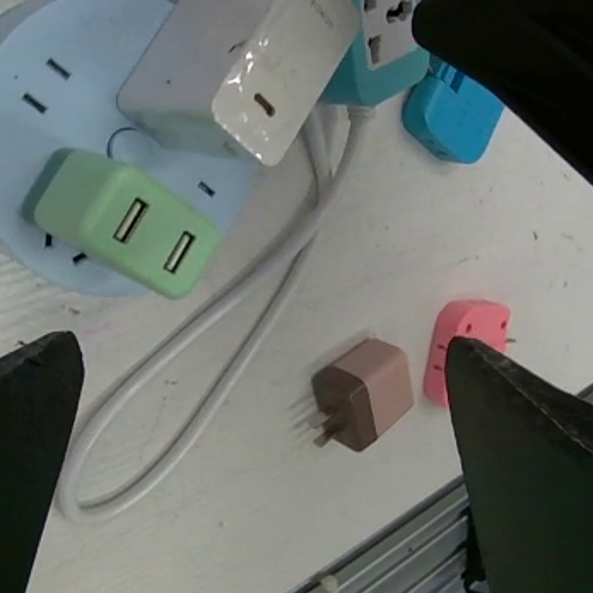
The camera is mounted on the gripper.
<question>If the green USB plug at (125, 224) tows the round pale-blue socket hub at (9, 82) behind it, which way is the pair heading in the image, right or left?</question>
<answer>right</answer>
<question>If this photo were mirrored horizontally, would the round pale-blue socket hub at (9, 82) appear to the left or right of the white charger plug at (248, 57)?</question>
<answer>right</answer>
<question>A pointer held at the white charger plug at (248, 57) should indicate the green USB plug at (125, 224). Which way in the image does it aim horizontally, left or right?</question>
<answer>left</answer>
